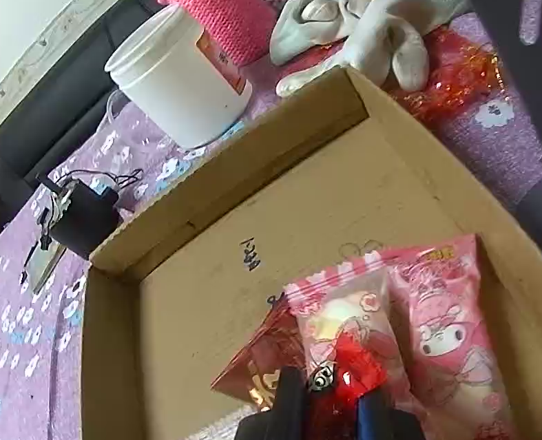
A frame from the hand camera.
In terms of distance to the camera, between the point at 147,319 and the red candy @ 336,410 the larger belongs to the point at 147,319.
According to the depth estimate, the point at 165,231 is 26.3 cm from the camera.
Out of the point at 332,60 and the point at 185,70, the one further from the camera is the point at 185,70.
